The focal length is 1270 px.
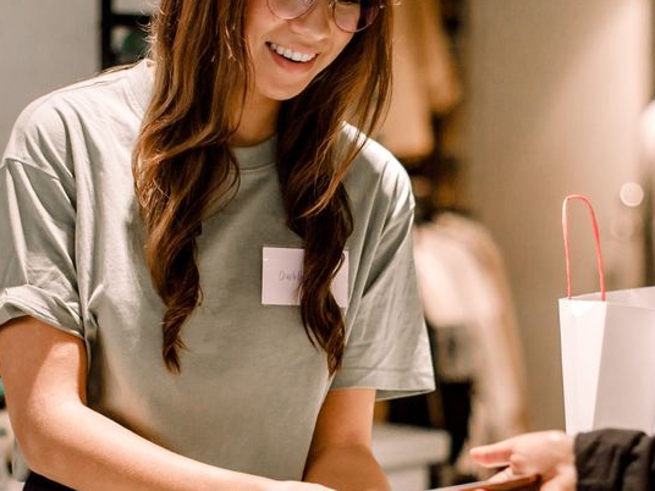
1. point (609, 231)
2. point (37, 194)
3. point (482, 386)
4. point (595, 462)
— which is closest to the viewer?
point (595, 462)

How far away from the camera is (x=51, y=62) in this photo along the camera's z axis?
316 centimetres

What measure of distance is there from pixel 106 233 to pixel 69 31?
194cm

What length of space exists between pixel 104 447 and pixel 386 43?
567 mm

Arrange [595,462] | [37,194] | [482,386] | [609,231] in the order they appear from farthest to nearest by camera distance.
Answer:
1. [609,231]
2. [482,386]
3. [37,194]
4. [595,462]

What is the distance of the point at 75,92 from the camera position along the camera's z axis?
4.69 feet

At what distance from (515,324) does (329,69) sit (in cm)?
325

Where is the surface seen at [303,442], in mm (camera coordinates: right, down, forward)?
(-28, 231, 1479)

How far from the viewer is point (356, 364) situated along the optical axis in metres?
1.53

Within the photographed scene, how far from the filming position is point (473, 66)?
4865 millimetres

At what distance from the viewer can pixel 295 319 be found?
1444 mm

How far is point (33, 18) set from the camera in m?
3.14

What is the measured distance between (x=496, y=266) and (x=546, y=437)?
288cm

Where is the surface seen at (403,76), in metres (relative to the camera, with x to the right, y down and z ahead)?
(0.23, -0.51, 3.89)

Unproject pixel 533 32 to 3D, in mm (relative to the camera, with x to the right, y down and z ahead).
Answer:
(761, -786, 4729)

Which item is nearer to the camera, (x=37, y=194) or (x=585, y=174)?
(x=37, y=194)

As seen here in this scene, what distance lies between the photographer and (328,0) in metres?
1.37

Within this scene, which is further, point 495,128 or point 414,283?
point 495,128

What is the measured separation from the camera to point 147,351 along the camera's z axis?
1.37 meters

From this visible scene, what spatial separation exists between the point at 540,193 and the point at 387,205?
3.39 m

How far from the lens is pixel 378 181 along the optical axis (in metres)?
1.53

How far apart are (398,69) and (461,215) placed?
583 mm

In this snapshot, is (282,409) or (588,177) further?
(588,177)
